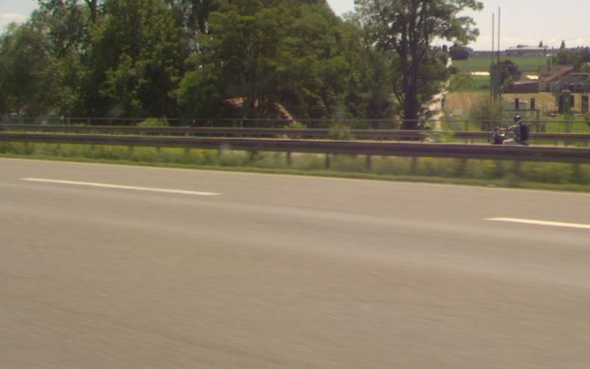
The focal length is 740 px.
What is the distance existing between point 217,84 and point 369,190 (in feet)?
106

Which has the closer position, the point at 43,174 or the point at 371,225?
the point at 371,225

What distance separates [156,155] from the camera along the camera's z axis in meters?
22.7

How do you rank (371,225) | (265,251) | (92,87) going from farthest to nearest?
1. (92,87)
2. (371,225)
3. (265,251)

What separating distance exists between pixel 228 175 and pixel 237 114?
29.0 metres

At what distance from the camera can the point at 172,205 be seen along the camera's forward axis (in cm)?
1288

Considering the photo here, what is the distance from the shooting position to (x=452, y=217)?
10.6 m

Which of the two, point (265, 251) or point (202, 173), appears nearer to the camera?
point (265, 251)

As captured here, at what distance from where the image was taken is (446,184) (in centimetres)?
1524

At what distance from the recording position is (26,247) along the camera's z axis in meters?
9.29

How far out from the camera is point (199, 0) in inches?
2882

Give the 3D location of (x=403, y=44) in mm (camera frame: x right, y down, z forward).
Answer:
(7946, -9872, 54297)

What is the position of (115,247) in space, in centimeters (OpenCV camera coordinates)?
(-193, 65, 896)

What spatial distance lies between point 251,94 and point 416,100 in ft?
43.0

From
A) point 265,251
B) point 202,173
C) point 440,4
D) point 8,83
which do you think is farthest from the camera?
point 8,83

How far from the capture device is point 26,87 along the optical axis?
80483 millimetres

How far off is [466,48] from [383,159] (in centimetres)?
3754

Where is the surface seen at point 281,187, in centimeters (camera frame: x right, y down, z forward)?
(-22, 4, 1567)

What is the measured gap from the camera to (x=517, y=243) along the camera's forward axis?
27.3 ft

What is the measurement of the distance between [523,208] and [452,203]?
1.27m

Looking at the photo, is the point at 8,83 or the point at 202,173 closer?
the point at 202,173

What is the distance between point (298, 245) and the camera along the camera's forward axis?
8807 mm

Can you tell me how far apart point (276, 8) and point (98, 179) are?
3335cm
